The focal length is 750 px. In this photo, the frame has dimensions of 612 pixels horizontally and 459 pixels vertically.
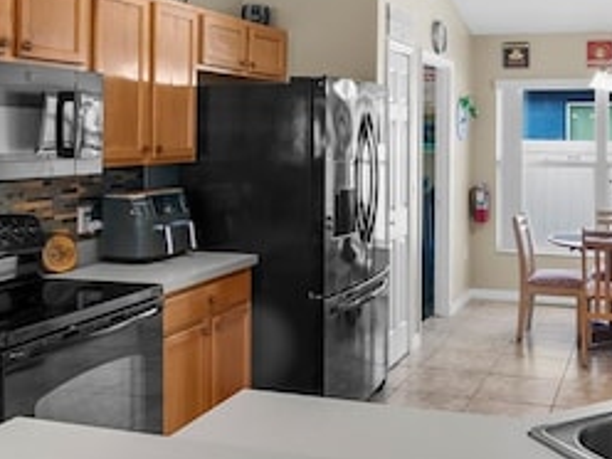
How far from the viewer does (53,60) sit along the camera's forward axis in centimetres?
309

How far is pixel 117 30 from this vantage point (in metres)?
3.36

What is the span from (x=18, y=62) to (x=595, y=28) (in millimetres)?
4873

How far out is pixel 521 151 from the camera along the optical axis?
6610 mm

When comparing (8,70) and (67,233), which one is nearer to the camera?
(8,70)

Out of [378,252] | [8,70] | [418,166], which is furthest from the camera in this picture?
[418,166]

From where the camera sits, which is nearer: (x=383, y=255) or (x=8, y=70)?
(x=8, y=70)

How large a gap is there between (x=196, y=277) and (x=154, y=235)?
14.1 inches

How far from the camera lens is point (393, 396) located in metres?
4.49

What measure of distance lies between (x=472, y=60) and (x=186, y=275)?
414 cm

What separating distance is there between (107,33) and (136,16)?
225mm

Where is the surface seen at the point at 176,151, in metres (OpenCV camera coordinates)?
(-0.61, -0.39, 3.79)

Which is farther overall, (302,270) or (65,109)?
(302,270)

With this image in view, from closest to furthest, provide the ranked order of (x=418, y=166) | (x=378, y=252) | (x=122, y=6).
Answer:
(x=122, y=6)
(x=378, y=252)
(x=418, y=166)

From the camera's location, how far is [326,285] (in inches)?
148

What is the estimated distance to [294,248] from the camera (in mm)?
3772

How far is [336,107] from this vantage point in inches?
147

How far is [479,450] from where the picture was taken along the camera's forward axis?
1385 millimetres

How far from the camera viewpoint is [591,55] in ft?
20.1

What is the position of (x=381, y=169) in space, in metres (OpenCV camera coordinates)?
(0.44, -0.35, 4.28)

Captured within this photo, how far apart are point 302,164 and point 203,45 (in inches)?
32.5

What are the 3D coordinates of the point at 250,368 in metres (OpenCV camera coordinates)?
(-0.25, 0.67, 3.93)

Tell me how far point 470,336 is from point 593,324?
924 millimetres
